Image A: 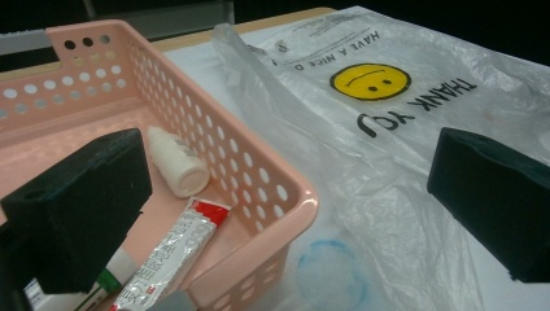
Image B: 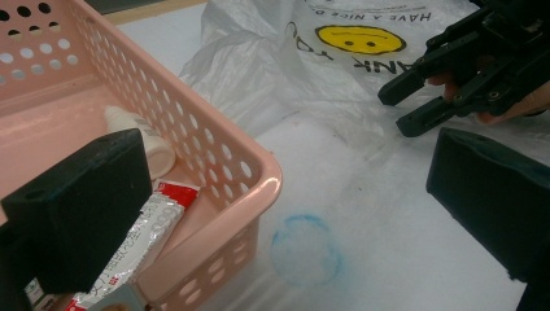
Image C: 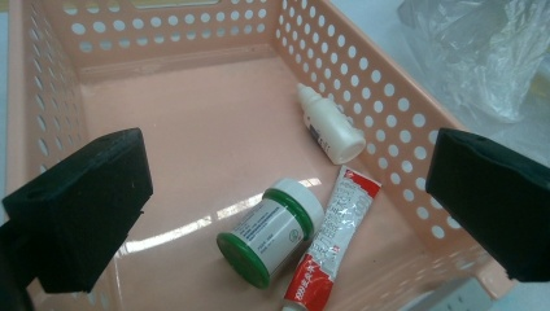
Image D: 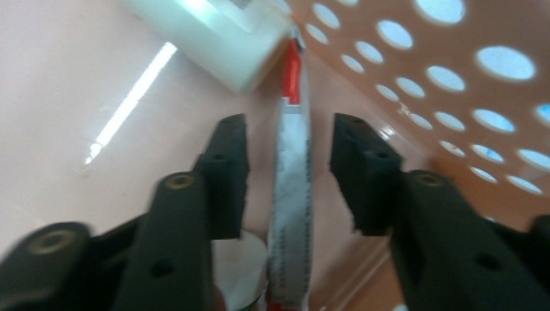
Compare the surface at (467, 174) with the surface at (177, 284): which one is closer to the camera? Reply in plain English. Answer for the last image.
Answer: The surface at (177, 284) is the nearer one.
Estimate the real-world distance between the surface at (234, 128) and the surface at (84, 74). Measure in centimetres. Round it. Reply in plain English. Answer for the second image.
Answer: 25 centimetres or so.
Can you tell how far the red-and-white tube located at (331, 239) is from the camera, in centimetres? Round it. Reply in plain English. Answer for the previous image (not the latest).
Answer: 18 centimetres.
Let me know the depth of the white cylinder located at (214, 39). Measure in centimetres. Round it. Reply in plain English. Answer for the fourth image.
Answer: Somewhere near 8 centimetres.
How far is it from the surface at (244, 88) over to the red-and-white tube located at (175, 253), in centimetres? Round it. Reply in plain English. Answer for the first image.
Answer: Straight line: 23 centimetres.
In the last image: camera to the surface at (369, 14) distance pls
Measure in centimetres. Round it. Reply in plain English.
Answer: 6 centimetres.
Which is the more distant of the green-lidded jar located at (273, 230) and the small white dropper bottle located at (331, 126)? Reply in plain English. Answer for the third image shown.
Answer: That's the small white dropper bottle.
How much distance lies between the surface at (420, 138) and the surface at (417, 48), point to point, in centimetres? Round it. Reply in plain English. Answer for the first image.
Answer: Approximately 23 centimetres.
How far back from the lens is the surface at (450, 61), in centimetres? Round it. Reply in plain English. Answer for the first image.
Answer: Its depth is about 42 centimetres.
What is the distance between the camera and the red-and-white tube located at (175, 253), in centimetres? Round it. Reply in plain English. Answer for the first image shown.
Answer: The camera is 17 centimetres from the red-and-white tube located at (175, 253).
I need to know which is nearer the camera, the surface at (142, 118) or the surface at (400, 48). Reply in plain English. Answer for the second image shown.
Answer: Pretty sure it's the surface at (142, 118).
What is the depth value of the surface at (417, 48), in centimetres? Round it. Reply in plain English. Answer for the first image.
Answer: The depth is 44 centimetres.
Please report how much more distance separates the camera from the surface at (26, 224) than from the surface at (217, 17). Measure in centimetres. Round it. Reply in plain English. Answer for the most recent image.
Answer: About 4 centimetres further away.
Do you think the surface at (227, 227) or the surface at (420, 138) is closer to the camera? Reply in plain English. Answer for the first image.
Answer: That's the surface at (227, 227).
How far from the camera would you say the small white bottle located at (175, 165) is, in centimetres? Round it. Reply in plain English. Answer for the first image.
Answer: It's 21 centimetres away.
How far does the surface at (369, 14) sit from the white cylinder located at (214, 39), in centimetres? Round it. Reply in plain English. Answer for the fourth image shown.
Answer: Around 4 centimetres, point to point.
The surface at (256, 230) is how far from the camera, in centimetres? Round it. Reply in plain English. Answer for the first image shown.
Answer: It's roughly 19 centimetres from the lens.
